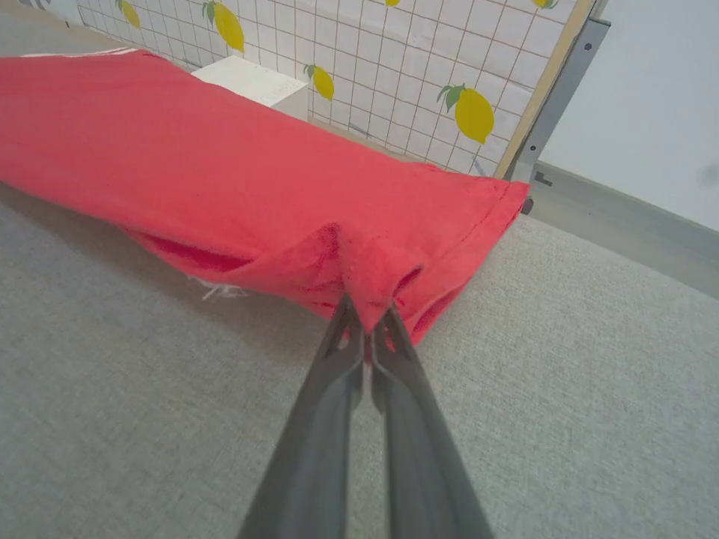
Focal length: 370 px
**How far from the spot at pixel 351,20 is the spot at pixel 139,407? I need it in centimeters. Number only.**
76.6

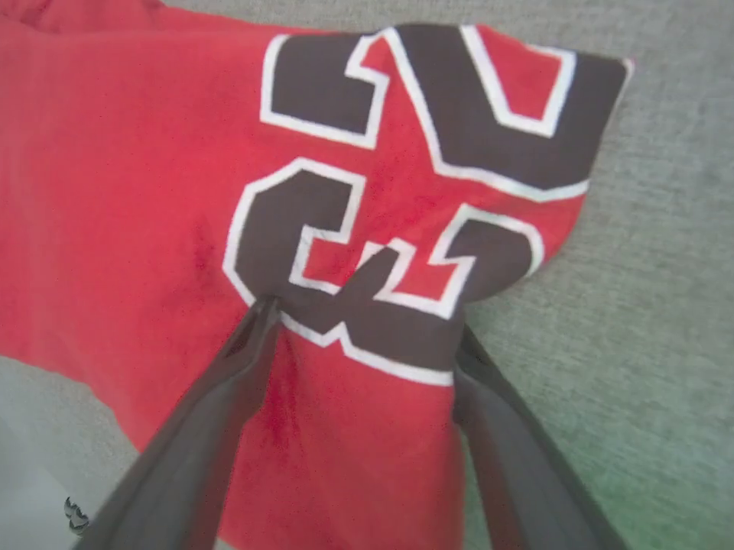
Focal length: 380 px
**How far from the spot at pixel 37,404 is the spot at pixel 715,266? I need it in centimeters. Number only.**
26.2

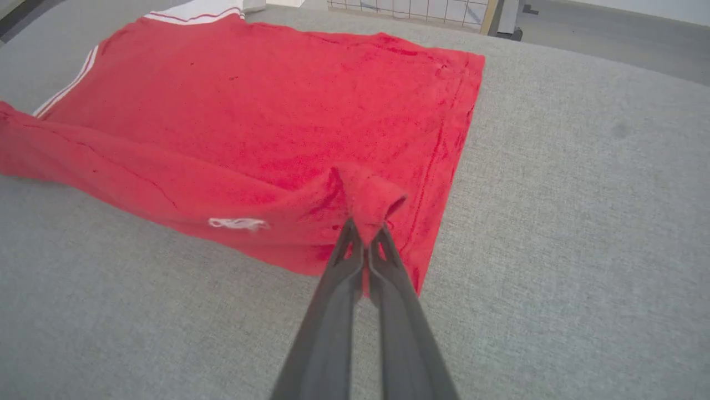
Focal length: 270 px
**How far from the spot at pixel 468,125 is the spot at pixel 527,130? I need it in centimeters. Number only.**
4.6

